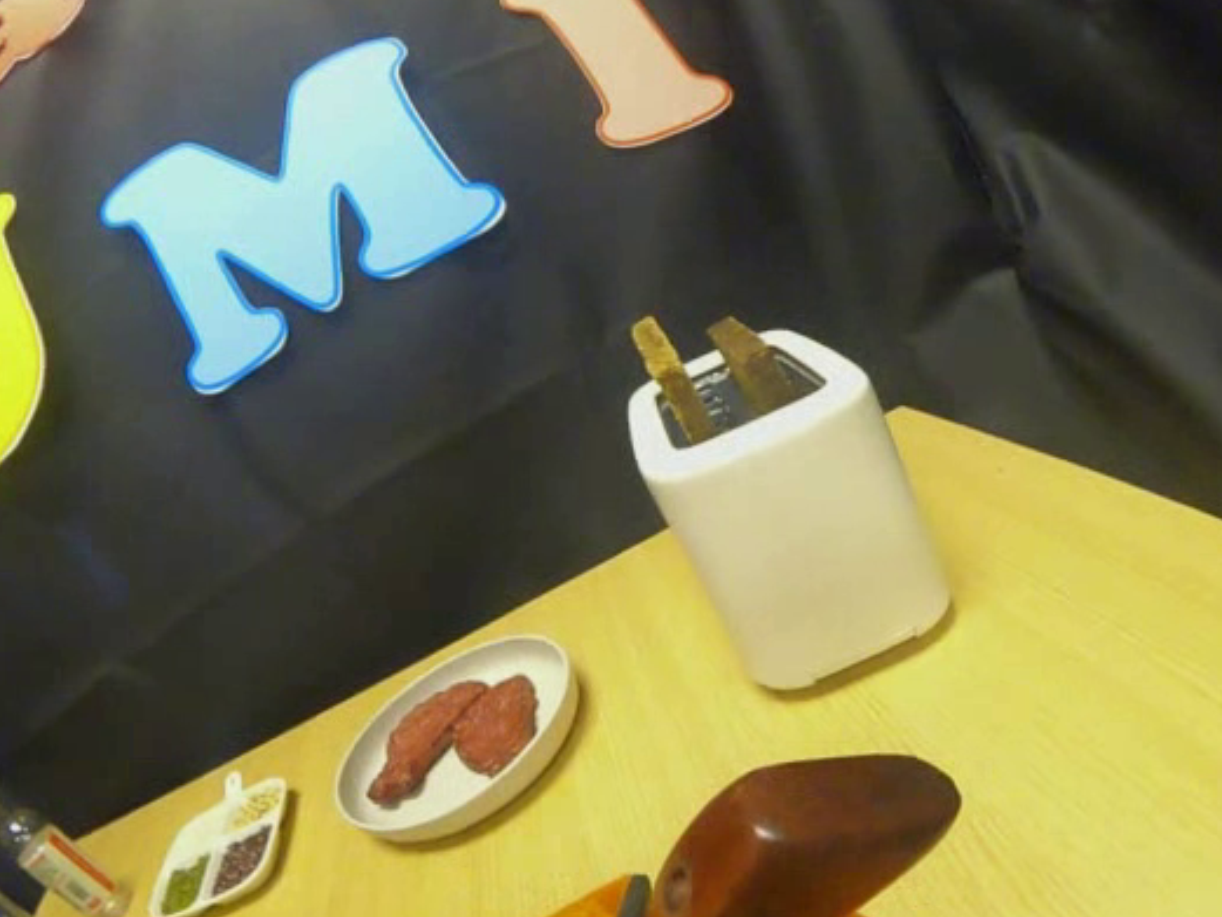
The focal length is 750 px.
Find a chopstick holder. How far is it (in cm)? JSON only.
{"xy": [796, 521], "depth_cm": 35.0}
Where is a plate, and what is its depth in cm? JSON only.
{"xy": [456, 739], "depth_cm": 50.5}
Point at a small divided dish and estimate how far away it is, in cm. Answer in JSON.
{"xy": [223, 850], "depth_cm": 50.0}
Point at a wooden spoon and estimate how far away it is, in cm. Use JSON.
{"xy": [784, 873], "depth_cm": 8.1}
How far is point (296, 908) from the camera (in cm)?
41.6
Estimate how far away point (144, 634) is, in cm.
66.5
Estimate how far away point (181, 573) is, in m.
0.667
